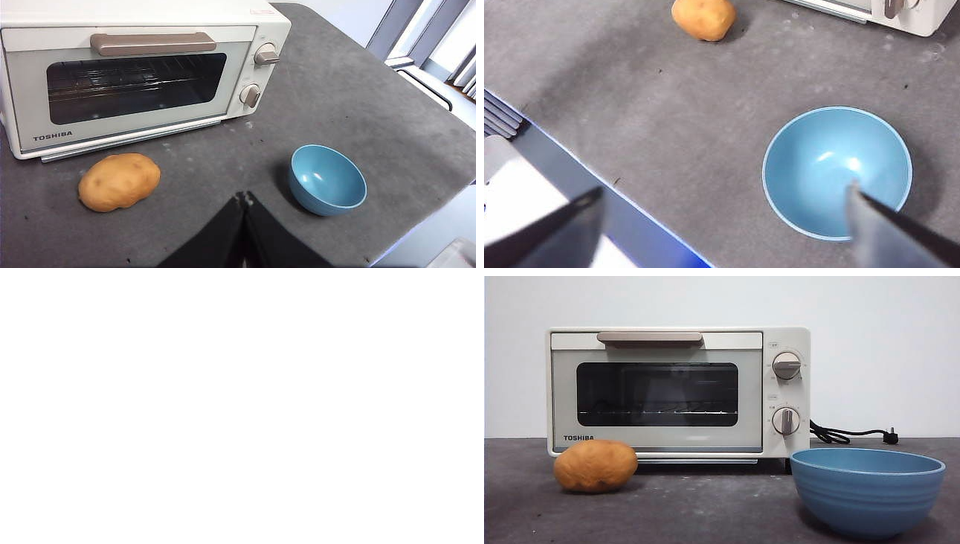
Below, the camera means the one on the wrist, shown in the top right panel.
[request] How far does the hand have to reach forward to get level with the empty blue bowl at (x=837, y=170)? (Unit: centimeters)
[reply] Approx. 23.6 cm
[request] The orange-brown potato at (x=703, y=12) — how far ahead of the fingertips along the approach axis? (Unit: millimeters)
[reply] Approx. 394 mm
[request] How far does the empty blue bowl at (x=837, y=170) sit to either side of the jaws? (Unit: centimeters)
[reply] Right 10.8 cm
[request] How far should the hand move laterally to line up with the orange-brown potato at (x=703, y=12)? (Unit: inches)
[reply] Left 1.1 in
